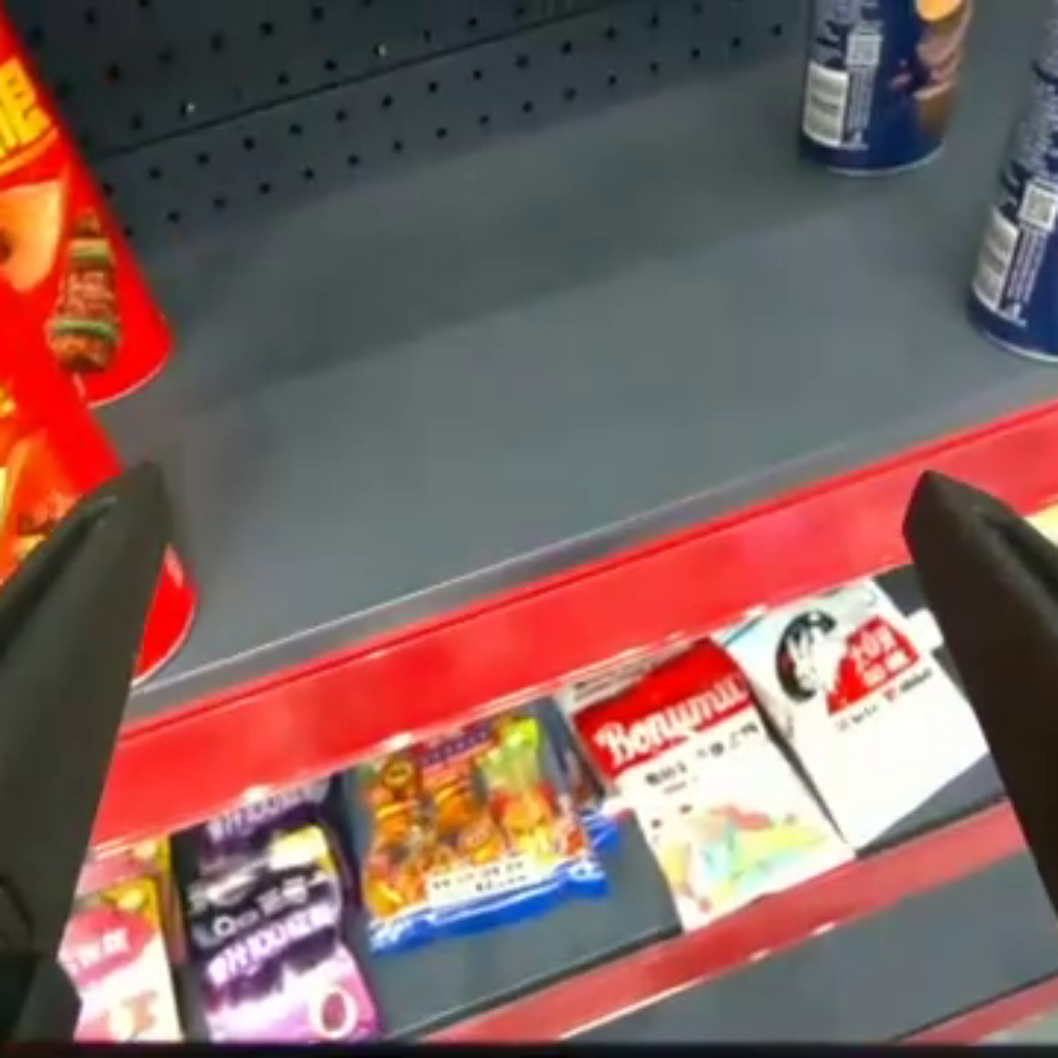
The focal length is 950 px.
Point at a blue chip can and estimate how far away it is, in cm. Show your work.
Location: (900, 54)
Opposite edges: (807, 79), (957, 90)
Size in pixels = √((957 − 807)² + (90 − 79)²) = 150 px
True size ≈ 6.2 cm
Depth = focal length × true size ÷ size in pixels = 950 × 6.2 ÷ 150 = 39.3 cm
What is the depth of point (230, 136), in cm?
47.4
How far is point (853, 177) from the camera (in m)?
0.431
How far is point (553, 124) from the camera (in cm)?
51.6
